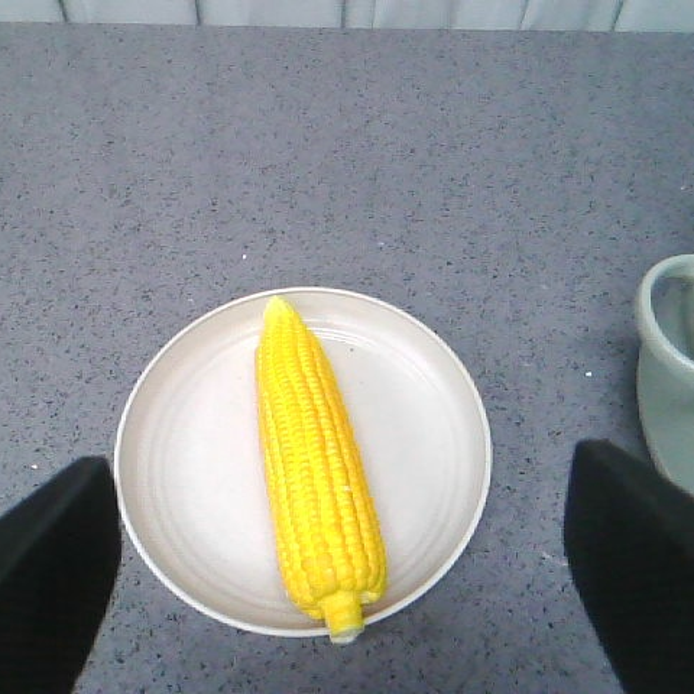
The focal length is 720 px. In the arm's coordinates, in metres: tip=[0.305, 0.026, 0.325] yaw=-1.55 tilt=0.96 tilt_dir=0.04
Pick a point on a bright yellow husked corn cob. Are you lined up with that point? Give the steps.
Bright yellow husked corn cob: at (326, 528)
Going straight down, the gripper lands at: (337, 690)
Gap right in the picture ≈ -0.006 m
Gap up in the picture ≈ 0.058 m
Picture right, in the arm's axes = (cos(yaw), sin(yaw)) = (cos(-1.55), sin(-1.55)) = (0.021, -1.000)
Picture up, in the arm's axes = (-sin(yaw), cos(yaw)) = (1.000, 0.021)
Move = gap right × picture right + gap up × picture up = -0.006 × (0.021, -1.000) + 0.058 × (1.000, 0.021) = (0.058, 0.007) m
New position = tip + move = (0.305, 0.026) + (0.058, 0.007) = (0.363, 0.033) m
Length of the move = √(0.058² + 0.007²) = 0.058 m
Lined up (within 0.02 m)? 0.058 ≥ 0.02, so no
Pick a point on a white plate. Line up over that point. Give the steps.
White plate: at (188, 466)
Going straight down, the gripper lands at: (337, 690)
Gap right in the picture ≈ -0.082 m
Gap up in the picture ≈ 0.108 m
Picture right, in the arm's axes = (cos(yaw), sin(yaw)) = (cos(-1.55), sin(-1.55)) = (0.021, -1.000)
Picture up, in the arm's axes = (-sin(yaw), cos(yaw)) = (1.000, 0.021)
Move = gap right × picture right + gap up × picture up = -0.082 × (0.021, -1.000) + 0.108 × (1.000, 0.021) = (0.106, 0.084) m
New position = tip + move = (0.305, 0.026) + (0.106, 0.084) = (0.411, 0.110) m
Length of the move = √(0.106² + 0.084²) = 0.135 m
Lined up before the move (within 0.02 m)? 0.135 ≥ 0.02, so no
